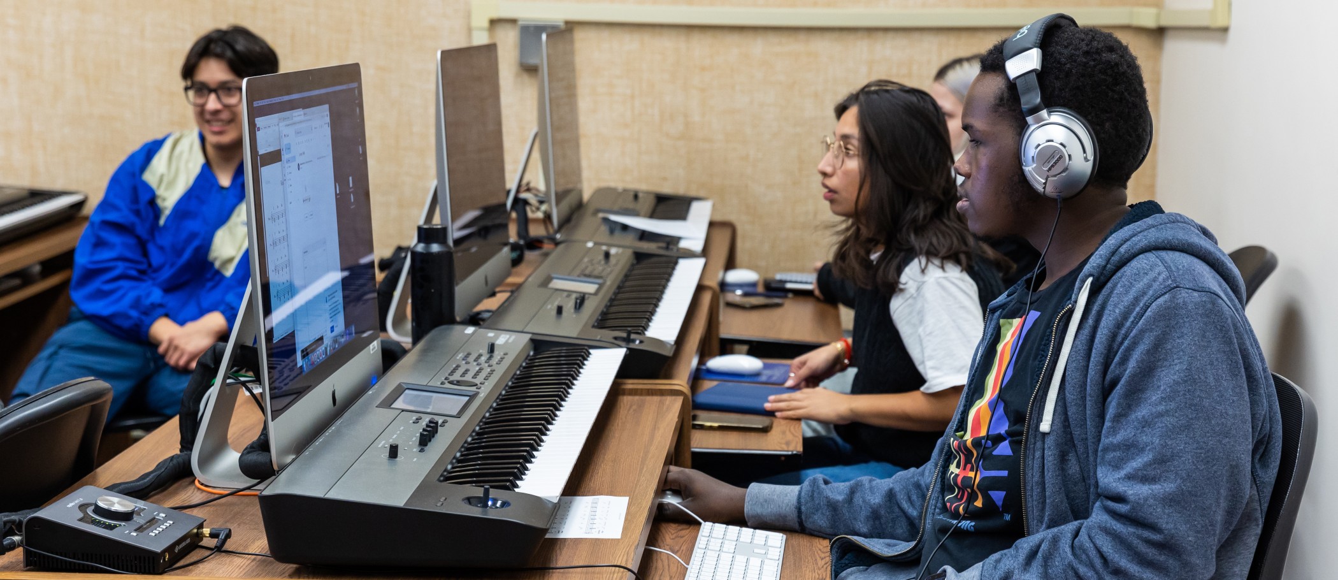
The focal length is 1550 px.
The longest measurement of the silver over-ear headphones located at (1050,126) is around 0.7 feet.
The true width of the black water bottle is 0.2 feet.
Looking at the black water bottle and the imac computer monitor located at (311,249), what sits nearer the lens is the imac computer monitor.
